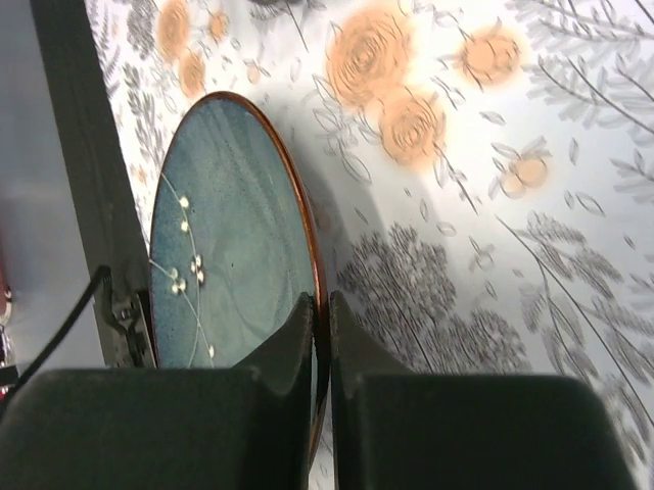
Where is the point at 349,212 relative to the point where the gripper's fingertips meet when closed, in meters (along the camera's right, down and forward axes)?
(0.012, -0.037, 0.043)

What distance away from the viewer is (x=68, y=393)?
33mm

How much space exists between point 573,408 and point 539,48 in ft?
0.467

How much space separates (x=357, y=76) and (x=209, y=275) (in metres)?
0.149

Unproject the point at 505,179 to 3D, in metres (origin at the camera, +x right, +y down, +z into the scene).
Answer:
(0.065, -0.026, 0.146)

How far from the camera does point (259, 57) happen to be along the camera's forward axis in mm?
224

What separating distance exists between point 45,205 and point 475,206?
517 millimetres

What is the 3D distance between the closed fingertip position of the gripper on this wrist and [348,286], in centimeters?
4.9

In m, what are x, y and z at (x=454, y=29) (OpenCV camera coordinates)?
(0.049, -0.085, 0.154)

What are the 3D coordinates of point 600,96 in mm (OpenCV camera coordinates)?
(87, -49, 126)

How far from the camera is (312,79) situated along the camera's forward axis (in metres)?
0.201

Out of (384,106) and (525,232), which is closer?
(525,232)

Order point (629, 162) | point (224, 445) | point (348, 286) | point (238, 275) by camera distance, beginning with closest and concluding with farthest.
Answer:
point (224, 445) → point (629, 162) → point (348, 286) → point (238, 275)

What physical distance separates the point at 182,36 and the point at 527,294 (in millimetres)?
266

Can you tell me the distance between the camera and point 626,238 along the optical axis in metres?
0.125

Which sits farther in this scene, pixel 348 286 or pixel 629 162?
pixel 348 286

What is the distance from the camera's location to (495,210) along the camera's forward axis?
5.89 inches

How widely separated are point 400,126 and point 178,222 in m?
0.168

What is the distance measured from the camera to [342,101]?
0.623 feet

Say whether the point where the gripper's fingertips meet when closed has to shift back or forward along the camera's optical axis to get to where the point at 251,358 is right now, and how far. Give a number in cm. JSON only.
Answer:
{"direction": "back", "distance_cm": 6.3}

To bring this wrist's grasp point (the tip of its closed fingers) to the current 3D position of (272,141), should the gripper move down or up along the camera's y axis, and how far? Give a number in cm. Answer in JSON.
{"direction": "up", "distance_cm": 6.6}

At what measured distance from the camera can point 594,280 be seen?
5.17 inches

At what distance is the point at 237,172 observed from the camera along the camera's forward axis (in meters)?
0.218

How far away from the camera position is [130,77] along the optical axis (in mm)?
320

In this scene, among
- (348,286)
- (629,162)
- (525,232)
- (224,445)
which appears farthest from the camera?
(348,286)

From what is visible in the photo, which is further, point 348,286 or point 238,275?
point 238,275

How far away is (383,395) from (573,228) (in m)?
0.129
